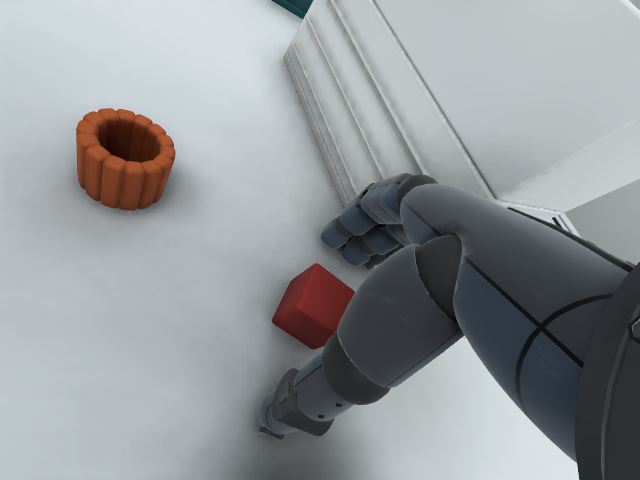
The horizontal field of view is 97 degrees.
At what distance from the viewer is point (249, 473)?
10.5 centimetres

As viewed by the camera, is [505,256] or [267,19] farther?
[267,19]

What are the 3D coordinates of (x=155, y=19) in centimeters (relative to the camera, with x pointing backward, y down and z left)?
(-19.1, -14.9, 11.1)

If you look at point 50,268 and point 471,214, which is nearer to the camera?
point 471,214

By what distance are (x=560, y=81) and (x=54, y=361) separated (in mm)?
212

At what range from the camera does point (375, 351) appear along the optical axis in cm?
7.4

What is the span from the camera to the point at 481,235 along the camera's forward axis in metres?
0.063

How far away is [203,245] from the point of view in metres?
0.136

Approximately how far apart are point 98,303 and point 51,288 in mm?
14

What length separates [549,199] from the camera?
17.5 centimetres

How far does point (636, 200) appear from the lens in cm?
91.0

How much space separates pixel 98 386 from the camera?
93 mm

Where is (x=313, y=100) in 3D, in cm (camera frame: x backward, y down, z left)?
(-23.6, -11.6, 0.5)

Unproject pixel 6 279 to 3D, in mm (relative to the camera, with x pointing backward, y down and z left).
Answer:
(-92, 13, 101)

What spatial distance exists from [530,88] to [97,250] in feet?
0.634

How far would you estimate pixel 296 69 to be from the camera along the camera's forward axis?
0.253 meters

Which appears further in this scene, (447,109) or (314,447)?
(447,109)

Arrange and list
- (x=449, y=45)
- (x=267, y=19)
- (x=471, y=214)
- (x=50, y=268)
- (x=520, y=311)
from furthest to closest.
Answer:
(x=267, y=19) → (x=449, y=45) → (x=50, y=268) → (x=471, y=214) → (x=520, y=311)

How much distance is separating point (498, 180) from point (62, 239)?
185 millimetres

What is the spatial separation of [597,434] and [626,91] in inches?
5.04

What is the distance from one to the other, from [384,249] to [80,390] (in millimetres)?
144

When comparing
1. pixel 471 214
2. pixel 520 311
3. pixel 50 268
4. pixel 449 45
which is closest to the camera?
pixel 520 311

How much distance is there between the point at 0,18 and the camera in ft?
0.426
